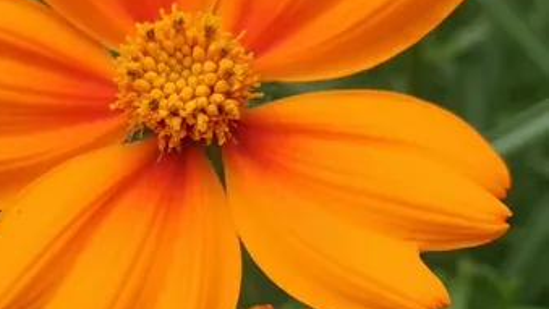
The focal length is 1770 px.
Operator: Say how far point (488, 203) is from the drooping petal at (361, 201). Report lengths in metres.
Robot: 0.010 metres
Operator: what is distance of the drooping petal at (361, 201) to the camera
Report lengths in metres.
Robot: 0.139 metres
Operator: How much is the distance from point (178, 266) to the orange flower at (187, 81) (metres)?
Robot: 0.017 metres
